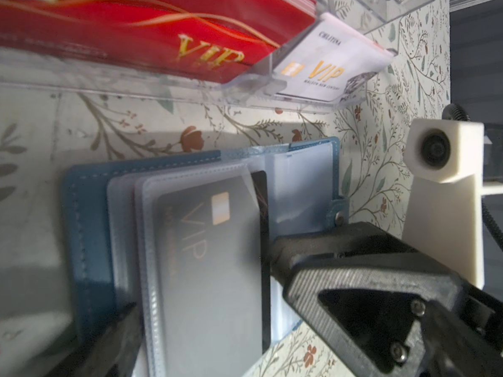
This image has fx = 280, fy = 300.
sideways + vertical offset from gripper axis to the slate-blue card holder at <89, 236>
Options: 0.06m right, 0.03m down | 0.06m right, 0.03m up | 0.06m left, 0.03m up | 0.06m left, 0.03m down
0.06m left, 0.03m up

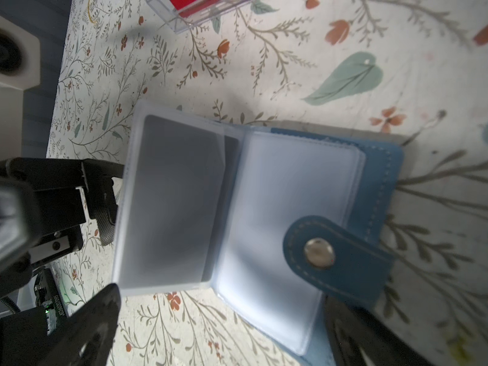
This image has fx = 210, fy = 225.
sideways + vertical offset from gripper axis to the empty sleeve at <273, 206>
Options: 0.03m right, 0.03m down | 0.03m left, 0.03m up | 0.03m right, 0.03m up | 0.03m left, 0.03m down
0.03m right, 0.03m up

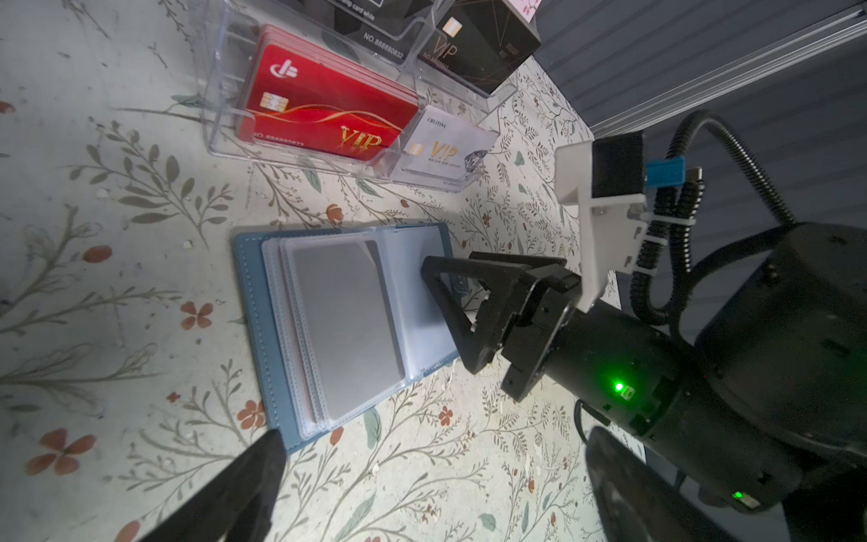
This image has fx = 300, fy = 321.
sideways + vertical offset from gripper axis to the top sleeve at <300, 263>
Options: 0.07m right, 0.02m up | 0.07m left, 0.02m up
0.07m left, 0.02m up

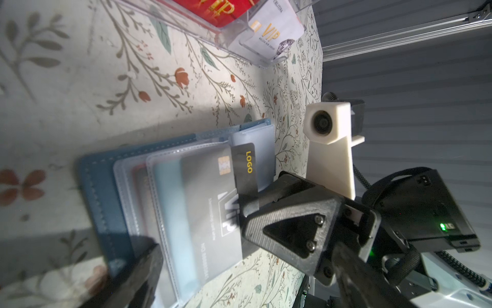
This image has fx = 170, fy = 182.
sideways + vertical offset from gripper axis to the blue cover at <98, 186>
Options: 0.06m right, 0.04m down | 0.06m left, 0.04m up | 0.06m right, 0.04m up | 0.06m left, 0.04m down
0.06m left, 0.04m up

